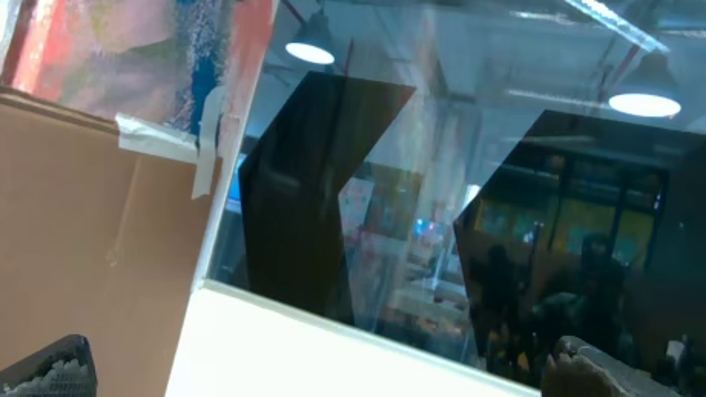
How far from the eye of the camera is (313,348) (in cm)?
85.8

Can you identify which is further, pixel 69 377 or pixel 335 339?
pixel 335 339

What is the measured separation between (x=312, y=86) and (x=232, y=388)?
1.837 feet

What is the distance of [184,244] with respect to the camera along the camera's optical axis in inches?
33.00

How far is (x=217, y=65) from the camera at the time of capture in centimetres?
81.0

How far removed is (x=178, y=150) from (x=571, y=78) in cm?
62.7

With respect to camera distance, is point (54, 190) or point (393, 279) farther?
point (393, 279)

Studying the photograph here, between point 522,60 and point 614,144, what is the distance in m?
0.19

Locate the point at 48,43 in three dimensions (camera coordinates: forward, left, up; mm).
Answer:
(520, 336, 171)

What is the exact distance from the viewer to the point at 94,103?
596 mm

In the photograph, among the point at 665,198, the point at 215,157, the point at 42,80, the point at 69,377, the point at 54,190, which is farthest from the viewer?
the point at 215,157

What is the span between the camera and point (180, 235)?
2.700ft

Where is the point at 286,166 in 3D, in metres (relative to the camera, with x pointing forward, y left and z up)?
(0.909, 0.124, 0.059)

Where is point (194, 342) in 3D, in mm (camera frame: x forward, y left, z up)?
(898, 292, -264)

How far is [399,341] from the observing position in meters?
0.84

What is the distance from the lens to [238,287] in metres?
0.92

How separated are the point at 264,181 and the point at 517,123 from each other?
0.45m

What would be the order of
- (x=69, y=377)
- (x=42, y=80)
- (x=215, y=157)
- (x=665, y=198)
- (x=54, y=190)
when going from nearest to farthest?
(x=69, y=377) → (x=42, y=80) → (x=54, y=190) → (x=665, y=198) → (x=215, y=157)

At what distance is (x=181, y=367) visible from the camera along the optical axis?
2.938ft

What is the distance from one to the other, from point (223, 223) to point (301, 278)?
0.18 meters

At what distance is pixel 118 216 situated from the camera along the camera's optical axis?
679mm

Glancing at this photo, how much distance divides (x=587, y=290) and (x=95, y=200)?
0.72 meters
